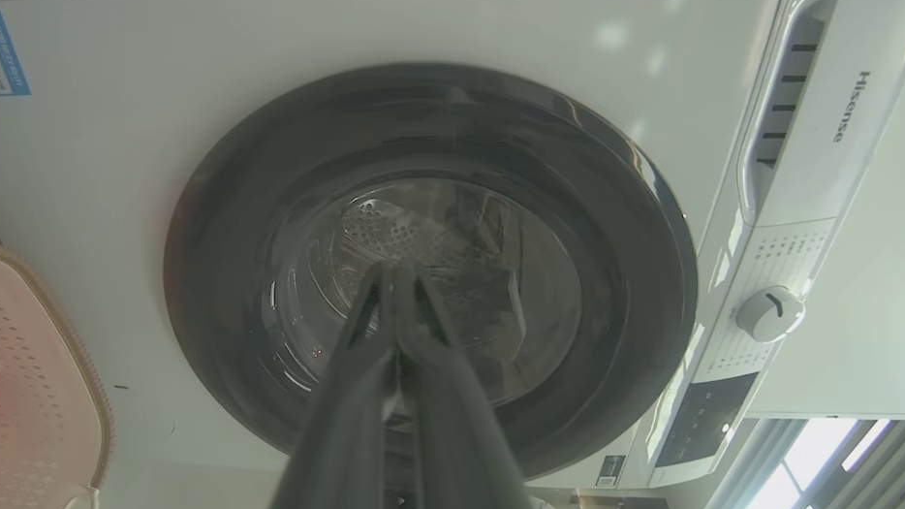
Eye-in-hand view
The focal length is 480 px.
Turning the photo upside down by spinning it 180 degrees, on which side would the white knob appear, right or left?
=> left
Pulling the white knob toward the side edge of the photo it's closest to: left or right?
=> right
